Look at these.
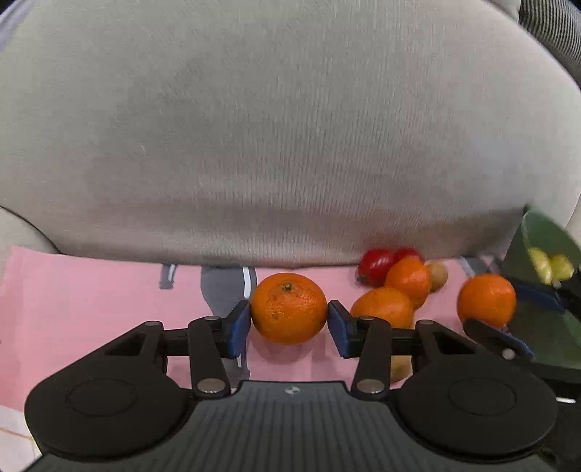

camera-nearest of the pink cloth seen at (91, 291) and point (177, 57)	point (177, 57)
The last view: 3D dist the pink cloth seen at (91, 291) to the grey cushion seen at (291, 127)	7.1 inches
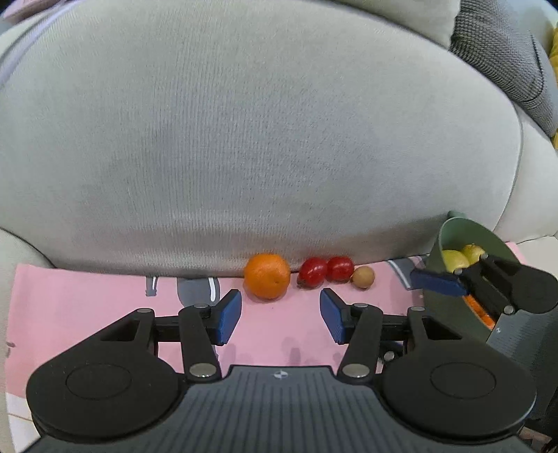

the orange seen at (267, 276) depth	9.5 inches
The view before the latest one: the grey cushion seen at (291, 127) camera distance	6.2 inches
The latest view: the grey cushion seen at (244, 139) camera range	7.8 inches
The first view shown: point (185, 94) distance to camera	5.3 inches
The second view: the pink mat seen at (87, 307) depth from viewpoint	7.4 inches
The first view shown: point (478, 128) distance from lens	6.8 inches
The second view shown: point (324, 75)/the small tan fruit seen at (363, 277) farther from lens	the small tan fruit seen at (363, 277)
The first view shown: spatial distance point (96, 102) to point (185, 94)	2.6 inches
